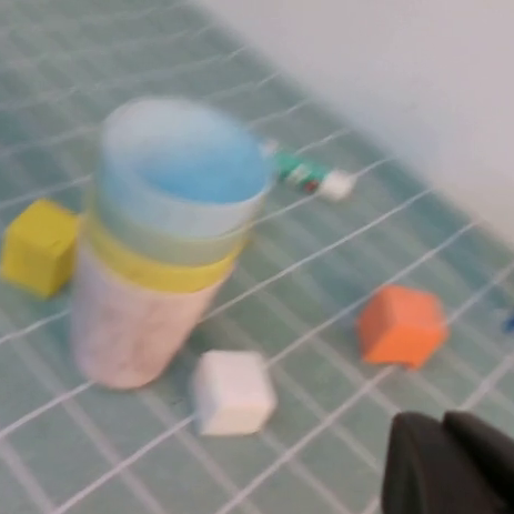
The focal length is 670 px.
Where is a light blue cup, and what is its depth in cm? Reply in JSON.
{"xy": [183, 169], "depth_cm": 31.2}
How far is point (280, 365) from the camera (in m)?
0.411
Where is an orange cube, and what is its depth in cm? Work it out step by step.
Position in the image: (402, 326)
Edge pixels: (398, 362), (408, 287)
Size in pixels = √((408 − 398)² + (362 − 287)²) = 76 px
Real size ≈ 4.9 cm
Depth = focal length × real size ÷ size in pixels = 670 × 4.9 ÷ 76 = 43.2 cm
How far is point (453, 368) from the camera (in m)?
0.457
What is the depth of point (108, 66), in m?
0.613
